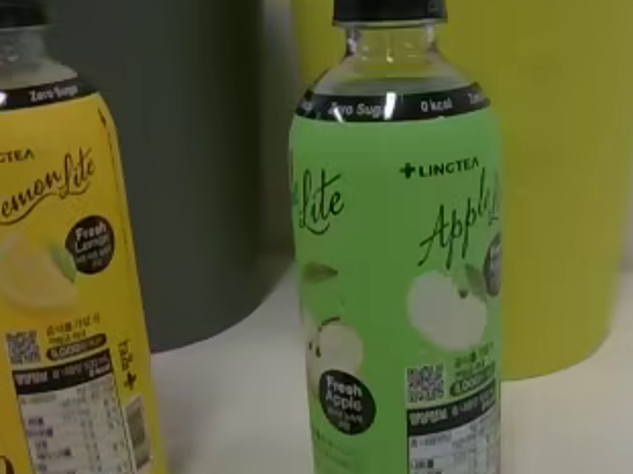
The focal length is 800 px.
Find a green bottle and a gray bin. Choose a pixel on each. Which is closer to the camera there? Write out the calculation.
Green bottle: pixel (393, 175), depth ≈ 20.8 cm
Gray bin: pixel (174, 31), depth ≈ 39.2 cm
Compare the depths: 20.8 < 39.2
Closer: green bottle
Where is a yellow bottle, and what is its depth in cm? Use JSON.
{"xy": [31, 230], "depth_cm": 24.7}
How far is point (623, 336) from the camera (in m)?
0.45
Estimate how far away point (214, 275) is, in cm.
45.9
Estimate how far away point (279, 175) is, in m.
0.56
